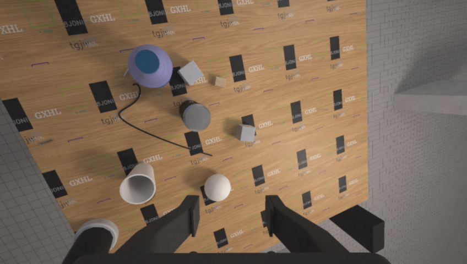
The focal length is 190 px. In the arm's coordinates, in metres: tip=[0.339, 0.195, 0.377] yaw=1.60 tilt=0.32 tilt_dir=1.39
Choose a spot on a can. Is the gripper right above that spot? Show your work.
Can: at (194, 115)
Going straight down, the gripper lands at: (188, 126)
Error right in the picture ≈ 0.001 m
Error up in the picture ≈ 0.046 m
Picture right, in the arm's axes = (cos(yaw), sin(yaw)) = (cos(1.60), sin(1.60)) = (-0.029, 1.000)
Picture up, in the arm's axes = (-sin(yaw), cos(yaw)) = (-1.000, -0.029)
Move = error right × picture right + error up × picture up = 0.001 × (-0.029, 1.000) + 0.046 × (-1.000, -0.029) = (-0.046, 0.000) m
New position = tip + move = (0.339, 0.195) + (-0.046, 0.000) = (0.293, 0.195) m
Length of the move = √((-0.046)² + 0.000²) = 0.046 m
Lined up (within 0.02 m)? 0.046 ≥ 0.02, so no
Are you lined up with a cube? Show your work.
Cube: at (245, 132)
Going straight down, the gripper lands at: (188, 126)
Error right in the picture ≈ 0.141 m
Error up in the picture ≈ -0.017 m
Picture right, in the arm's axes = (cos(yaw), sin(yaw)) = (cos(1.60), sin(1.60)) = (-0.029, 1.000)
Picture up, in the arm's axes = (-sin(yaw), cos(yaw)) = (-1.000, -0.029)
Move = error right × picture right + error up × picture up = 0.141 × (-0.029, 1.000) + (-0.017) × (-1.000, -0.029) = (0.013, 0.141) m
New position = tip + move = (0.339, 0.195) + (0.013, 0.141) = (0.352, 0.336) m
Length of the move = √(0.013² + 0.141²) = 0.142 m
Lined up (within 0.02 m)? 0.142 ≥ 0.02, so no
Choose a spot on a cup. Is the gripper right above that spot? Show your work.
Cup: at (139, 185)
Going straight down, the gripper lands at: (188, 126)
Error right in the picture ≈ -0.123 m
Error up in the picture ≈ -0.127 m
Picture right, in the arm's axes = (cos(yaw), sin(yaw)) = (cos(1.60), sin(1.60)) = (-0.029, 1.000)
Picture up, in the arm's axes = (-sin(yaw), cos(yaw)) = (-1.000, -0.029)
Move = error right × picture right + error up × picture up = -0.123 × (-0.029, 1.000) + (-0.127) × (-1.000, -0.029) = (0.131, -0.119) m
New position = tip + move = (0.339, 0.195) + (0.131, -0.119) = (0.470, 0.076) m
Length of the move = √(0.131² + (-0.119)²) = 0.177 m
Lined up (within 0.02 m)? 0.177 ≥ 0.02, so no
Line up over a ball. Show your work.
Ball: at (217, 187)
Going straight down, the gripper lands at: (188, 126)
Error right in the picture ≈ 0.057 m
Error up in the picture ≈ -0.146 m
Picture right, in the arm's axes = (cos(yaw), sin(yaw)) = (cos(1.60), sin(1.60)) = (-0.029, 1.000)
Picture up, in the arm's axes = (-sin(yaw), cos(yaw)) = (-1.000, -0.029)
Move = error right × picture right + error up × picture up = 0.057 × (-0.029, 1.000) + (-0.146) × (-1.000, -0.029) = (0.144, 0.061) m
New position = tip + move = (0.339, 0.195) + (0.144, 0.061) = (0.483, 0.256) m
Length of the move = √(0.144² + 0.061²) = 0.156 m
Lined up before the move (within 0.02 m)? 0.156 ≥ 0.02, so no
